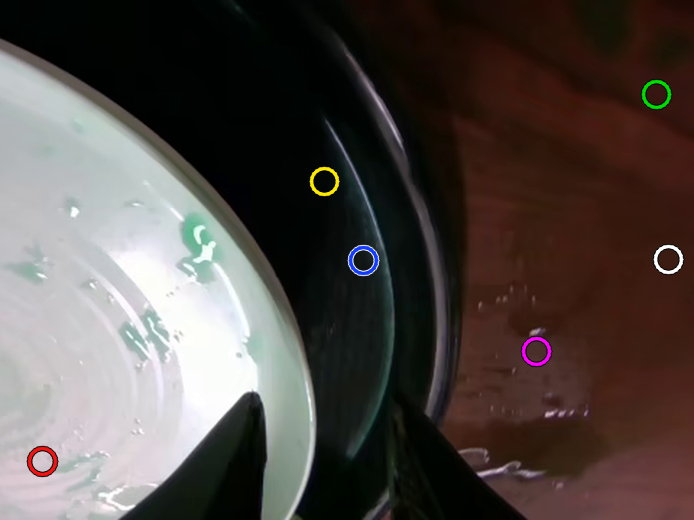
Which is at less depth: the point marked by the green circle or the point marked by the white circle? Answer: the point marked by the green circle
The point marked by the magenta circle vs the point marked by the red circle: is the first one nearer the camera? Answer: no
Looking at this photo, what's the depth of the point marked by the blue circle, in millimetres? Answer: about 148 mm
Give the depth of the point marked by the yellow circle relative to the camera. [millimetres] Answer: about 130 mm
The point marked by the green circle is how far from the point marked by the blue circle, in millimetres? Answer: about 97 mm
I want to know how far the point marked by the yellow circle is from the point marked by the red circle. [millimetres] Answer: about 115 mm
